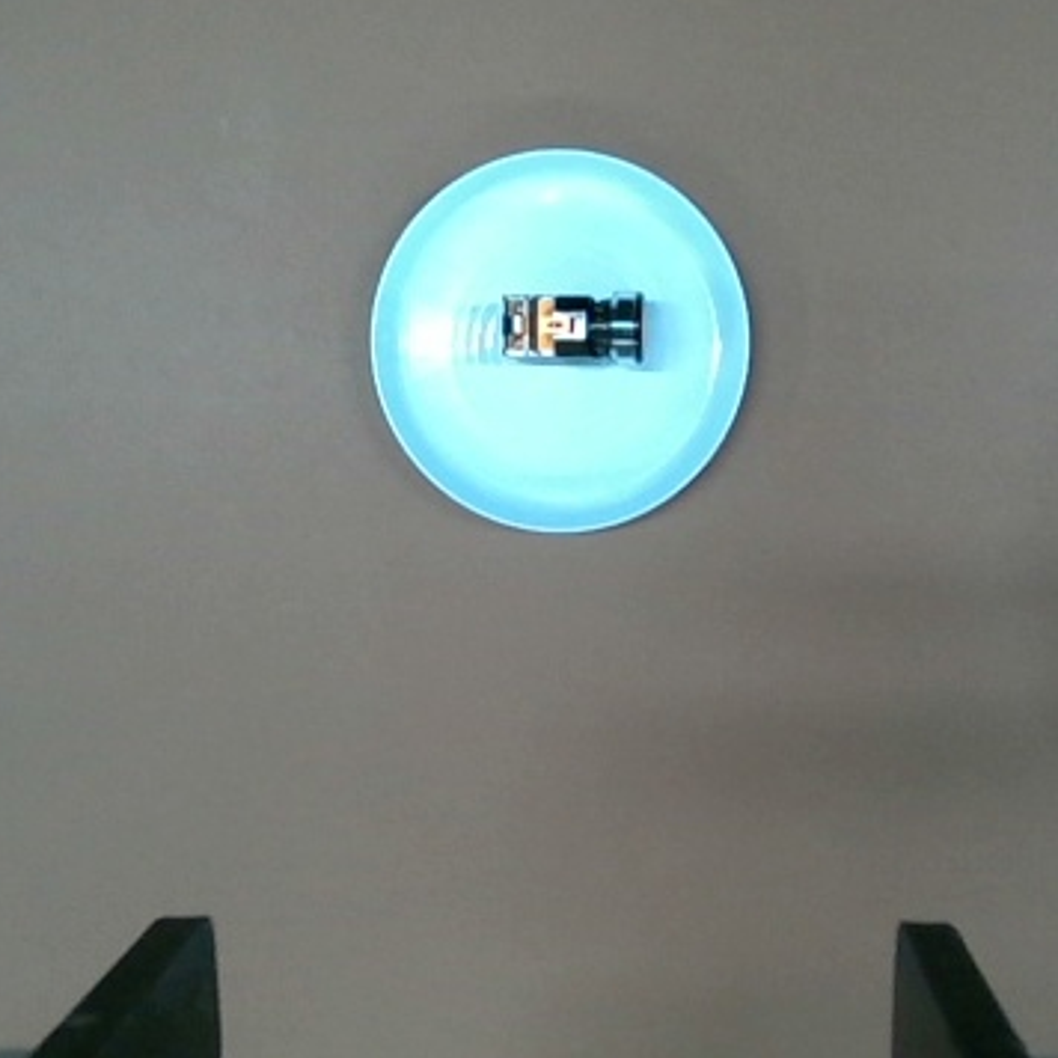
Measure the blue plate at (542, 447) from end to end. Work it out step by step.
Physical span ≈ 18.5 cm
Edges: (560, 153), (560, 530)
Span in the image = 530 - 153 = 377 px
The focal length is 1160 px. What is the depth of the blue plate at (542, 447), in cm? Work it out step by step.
Distance = focal length · physical span / span in the image = 1160 · 18.5 / 377 = 56.9 cm
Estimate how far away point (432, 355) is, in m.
0.575
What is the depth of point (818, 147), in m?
0.577
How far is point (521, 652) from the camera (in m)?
0.599
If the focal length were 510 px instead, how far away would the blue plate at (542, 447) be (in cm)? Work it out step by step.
Distance = focal length · physical span / span in the image = 510 · 18.5 / 377 = 25.0 cm
